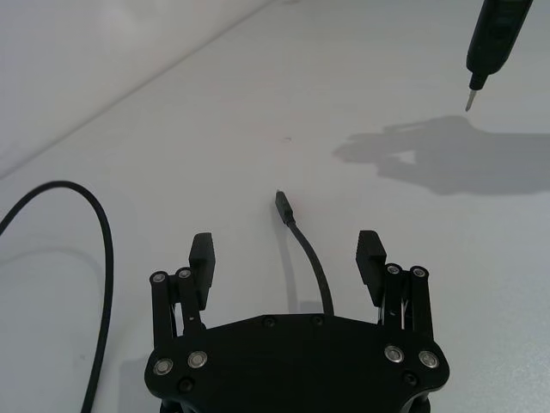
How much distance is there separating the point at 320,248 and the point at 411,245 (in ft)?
0.193

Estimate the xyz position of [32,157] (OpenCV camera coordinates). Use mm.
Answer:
(-281, -61, 387)

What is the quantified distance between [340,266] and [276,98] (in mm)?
232

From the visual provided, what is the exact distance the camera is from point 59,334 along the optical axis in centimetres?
22.2

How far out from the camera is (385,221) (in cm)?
23.8

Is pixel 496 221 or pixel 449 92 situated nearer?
pixel 496 221

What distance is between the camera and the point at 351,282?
211 mm

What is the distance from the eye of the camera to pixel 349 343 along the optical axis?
10.3 centimetres

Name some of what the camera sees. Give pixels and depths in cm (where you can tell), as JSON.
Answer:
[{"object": "cable", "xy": [315, 261]}, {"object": "plug", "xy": [283, 206], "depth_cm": 25.3}]

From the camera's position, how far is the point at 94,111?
17.04 inches

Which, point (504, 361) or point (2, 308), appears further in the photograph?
point (2, 308)

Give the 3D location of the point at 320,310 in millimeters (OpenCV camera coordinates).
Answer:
(27, 60, 203)

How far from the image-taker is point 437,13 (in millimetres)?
467

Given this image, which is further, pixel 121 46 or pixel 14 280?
pixel 121 46

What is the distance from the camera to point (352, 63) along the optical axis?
1.335 feet

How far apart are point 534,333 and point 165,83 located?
468 mm

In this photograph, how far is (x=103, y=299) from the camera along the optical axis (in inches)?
9.27

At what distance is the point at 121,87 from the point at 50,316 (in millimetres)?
326
